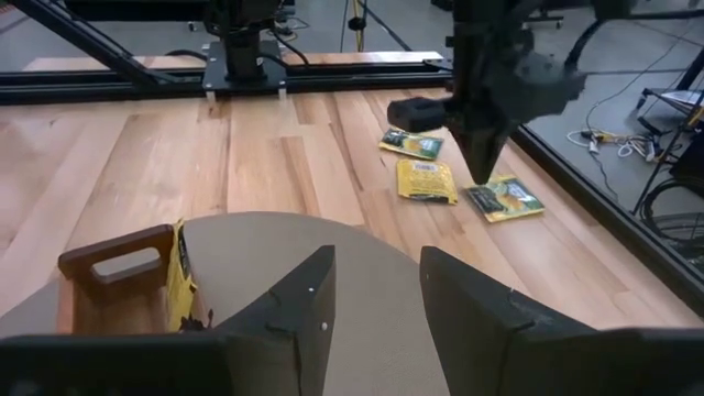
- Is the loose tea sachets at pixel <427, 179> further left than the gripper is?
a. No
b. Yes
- a. No
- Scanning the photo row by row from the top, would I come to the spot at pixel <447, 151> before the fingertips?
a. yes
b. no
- a. yes
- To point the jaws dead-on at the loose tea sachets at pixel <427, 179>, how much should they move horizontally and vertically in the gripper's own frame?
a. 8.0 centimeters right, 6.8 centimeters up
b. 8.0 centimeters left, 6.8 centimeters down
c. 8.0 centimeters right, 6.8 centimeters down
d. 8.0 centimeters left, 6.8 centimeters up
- c. 8.0 centimeters right, 6.8 centimeters down
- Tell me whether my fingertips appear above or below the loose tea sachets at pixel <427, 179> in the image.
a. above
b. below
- b. below
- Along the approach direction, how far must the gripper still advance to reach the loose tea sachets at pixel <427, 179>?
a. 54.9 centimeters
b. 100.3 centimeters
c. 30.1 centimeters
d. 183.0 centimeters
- c. 30.1 centimeters
